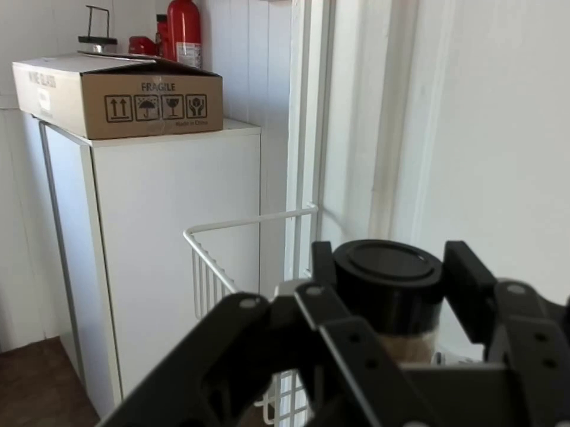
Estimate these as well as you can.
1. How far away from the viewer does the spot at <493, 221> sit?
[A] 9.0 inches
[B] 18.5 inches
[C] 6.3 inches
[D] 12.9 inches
[A]
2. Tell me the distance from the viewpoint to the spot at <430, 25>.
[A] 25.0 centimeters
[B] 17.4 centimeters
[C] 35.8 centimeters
[A]
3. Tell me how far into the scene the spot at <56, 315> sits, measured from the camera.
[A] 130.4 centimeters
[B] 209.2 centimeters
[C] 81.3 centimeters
[A]
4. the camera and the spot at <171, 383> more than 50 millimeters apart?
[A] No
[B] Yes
[B]
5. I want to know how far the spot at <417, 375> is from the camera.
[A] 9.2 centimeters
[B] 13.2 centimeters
[A]
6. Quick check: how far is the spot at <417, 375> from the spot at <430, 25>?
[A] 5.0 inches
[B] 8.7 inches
[B]
